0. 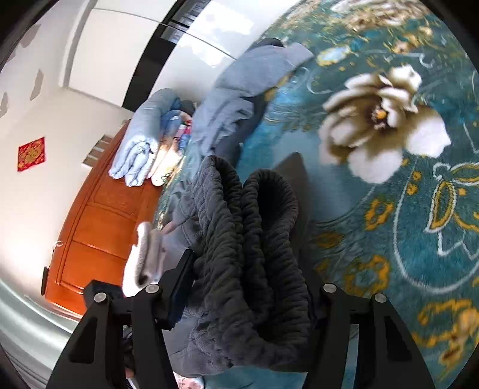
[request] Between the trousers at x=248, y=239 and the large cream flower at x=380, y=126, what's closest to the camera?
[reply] the trousers
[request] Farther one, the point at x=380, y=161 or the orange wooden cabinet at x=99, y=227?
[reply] the orange wooden cabinet at x=99, y=227
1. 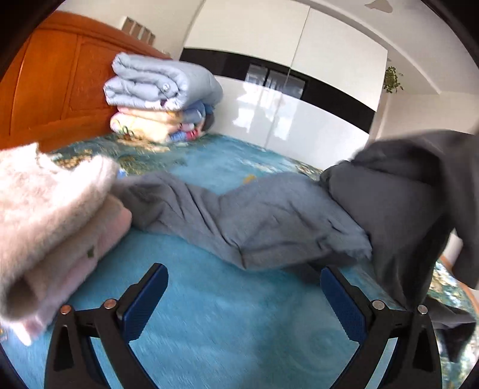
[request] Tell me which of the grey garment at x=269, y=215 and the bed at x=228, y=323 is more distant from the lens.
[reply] the grey garment
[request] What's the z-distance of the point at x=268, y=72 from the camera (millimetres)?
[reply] approx. 1335 millimeters
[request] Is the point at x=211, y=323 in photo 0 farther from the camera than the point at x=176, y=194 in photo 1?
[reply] no
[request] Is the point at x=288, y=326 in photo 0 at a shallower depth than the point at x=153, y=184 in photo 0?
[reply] yes
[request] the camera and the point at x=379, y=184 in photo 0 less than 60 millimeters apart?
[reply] no
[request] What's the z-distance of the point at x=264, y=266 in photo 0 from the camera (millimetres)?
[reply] approx. 93 millimeters
